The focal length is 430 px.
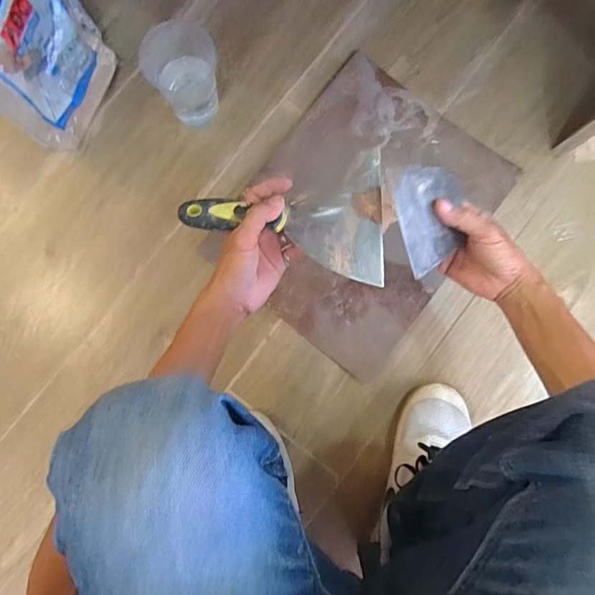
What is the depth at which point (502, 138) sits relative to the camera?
659mm

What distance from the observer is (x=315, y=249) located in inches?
17.23

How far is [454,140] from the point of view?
2.130 feet

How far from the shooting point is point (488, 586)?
0.27 meters

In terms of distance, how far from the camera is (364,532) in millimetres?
592

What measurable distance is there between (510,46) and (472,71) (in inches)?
2.67

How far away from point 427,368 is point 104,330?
46.6 centimetres

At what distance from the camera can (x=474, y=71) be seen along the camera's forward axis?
66.6cm

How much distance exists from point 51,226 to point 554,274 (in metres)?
0.74

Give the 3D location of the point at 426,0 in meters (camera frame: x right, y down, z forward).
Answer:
(0.202, -0.468, 0.678)

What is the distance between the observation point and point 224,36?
674 millimetres

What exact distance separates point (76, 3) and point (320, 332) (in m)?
0.57

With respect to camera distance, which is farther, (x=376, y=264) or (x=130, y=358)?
(x=130, y=358)

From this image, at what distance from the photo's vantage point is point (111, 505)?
19.0 centimetres

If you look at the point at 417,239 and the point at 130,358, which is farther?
the point at 130,358

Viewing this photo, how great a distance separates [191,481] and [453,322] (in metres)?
0.51

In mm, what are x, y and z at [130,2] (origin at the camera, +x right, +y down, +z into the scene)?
(-264, -465, 680)

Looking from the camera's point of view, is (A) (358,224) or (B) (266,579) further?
(A) (358,224)

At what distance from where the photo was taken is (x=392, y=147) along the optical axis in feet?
2.16

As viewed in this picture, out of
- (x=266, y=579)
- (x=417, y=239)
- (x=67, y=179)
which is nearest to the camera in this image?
(x=266, y=579)

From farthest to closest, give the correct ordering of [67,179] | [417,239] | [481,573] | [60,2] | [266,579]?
[67,179], [60,2], [417,239], [481,573], [266,579]

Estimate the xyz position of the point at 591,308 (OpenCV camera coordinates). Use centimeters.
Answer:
(43.4, 1.6, 63.6)

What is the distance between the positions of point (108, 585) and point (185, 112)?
0.60 m
